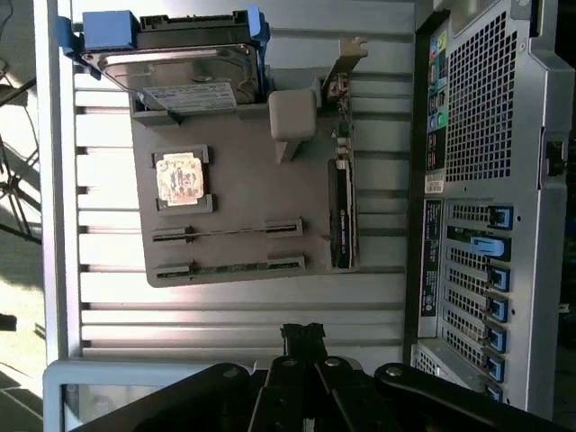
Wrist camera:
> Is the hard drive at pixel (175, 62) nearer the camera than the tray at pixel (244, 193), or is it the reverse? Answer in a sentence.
Of the hard drive at pixel (175, 62) and the tray at pixel (244, 193), the lower depth value goes to the hard drive.
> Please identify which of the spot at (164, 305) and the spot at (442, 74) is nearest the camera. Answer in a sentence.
Depth-wise, of the spot at (164, 305) and the spot at (442, 74), the nearer is the spot at (442, 74).
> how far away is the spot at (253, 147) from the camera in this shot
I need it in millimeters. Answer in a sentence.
As far as I can tell, the spot at (253, 147) is 351 millimetres from the camera.
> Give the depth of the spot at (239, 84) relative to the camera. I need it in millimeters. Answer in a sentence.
As far as I can tell, the spot at (239, 84) is 259 millimetres from the camera.
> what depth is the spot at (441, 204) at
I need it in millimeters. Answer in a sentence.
The spot at (441, 204) sits 352 millimetres from the camera.
